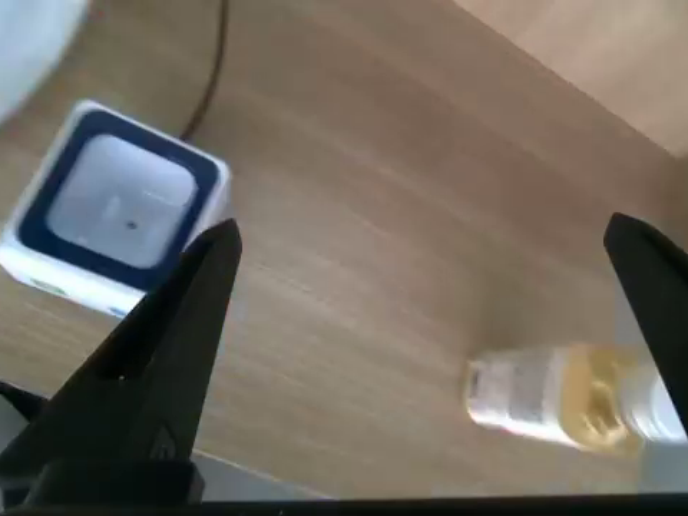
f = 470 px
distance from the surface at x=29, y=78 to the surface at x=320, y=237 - 21.5 cm
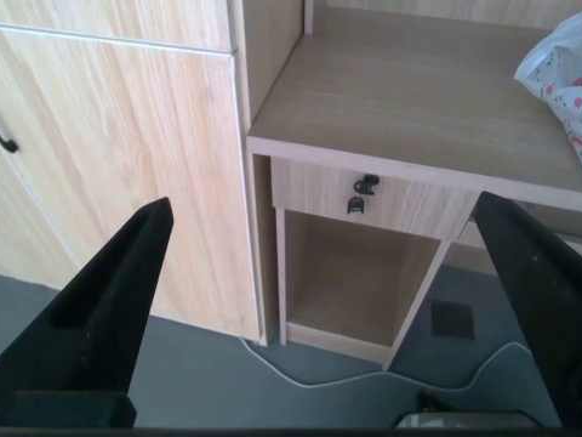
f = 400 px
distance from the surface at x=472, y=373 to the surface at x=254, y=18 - 99.5 cm
